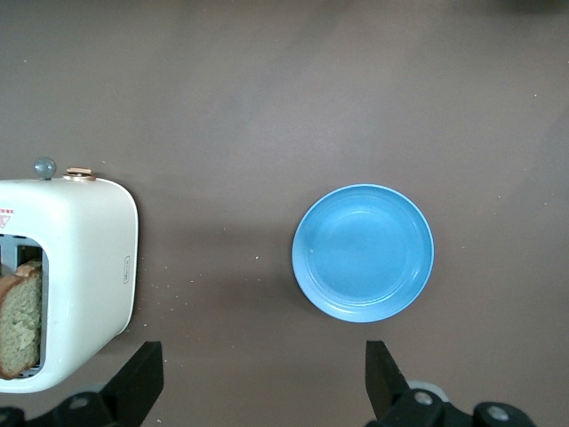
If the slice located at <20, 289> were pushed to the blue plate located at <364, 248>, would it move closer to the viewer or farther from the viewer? farther
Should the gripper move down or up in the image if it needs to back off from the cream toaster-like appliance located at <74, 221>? down
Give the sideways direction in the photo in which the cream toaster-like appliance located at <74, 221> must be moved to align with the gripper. right
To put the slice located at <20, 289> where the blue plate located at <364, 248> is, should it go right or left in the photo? right
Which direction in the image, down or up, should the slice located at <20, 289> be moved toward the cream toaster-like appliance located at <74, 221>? up
